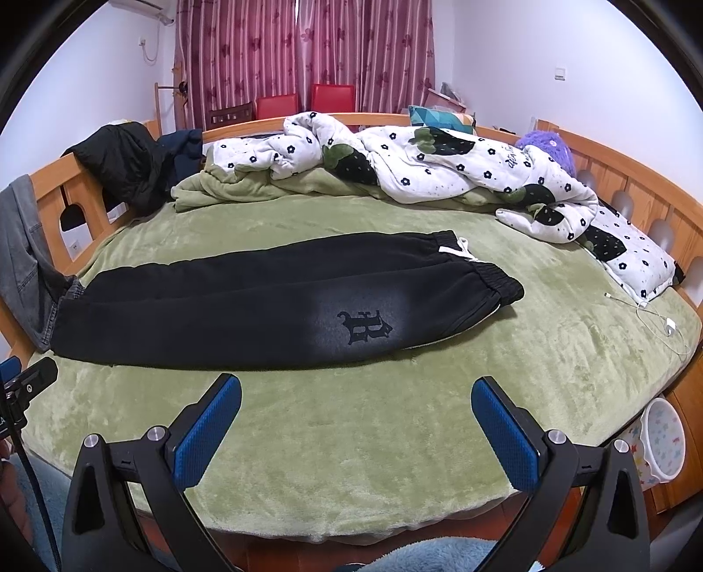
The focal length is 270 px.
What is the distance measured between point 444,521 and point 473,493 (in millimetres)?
44

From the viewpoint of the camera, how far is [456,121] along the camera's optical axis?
0.92 metres

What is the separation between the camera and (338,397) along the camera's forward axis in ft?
1.02

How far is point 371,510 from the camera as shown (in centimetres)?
21.1

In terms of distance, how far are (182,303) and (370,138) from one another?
76.6 centimetres

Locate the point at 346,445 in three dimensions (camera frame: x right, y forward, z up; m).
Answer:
(-0.012, 0.264, -0.158)

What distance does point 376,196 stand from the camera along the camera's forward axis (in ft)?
2.65

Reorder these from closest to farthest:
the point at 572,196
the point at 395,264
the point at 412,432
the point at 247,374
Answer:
the point at 412,432 < the point at 247,374 < the point at 395,264 < the point at 572,196

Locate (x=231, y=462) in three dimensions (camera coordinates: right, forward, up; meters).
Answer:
(-0.138, 0.236, -0.178)

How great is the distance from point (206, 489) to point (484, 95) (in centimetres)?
248.3

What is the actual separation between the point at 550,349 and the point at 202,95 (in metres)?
2.83

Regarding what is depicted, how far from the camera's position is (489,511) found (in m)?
0.21

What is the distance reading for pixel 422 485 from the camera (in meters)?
0.23

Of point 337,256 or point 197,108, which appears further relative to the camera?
point 197,108

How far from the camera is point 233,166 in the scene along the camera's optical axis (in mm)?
774

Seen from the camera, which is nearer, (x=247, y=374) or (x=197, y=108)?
(x=247, y=374)

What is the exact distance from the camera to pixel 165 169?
79.3cm

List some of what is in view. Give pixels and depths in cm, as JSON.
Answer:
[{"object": "rumpled flower-print quilt", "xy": [439, 162], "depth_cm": 72.9}, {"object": "white drawstring", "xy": [462, 253], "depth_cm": 49.5}, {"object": "elastic waistband", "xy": [501, 286], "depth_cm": 38.8}, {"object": "gothic logo", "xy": [364, 328], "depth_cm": 36.9}]
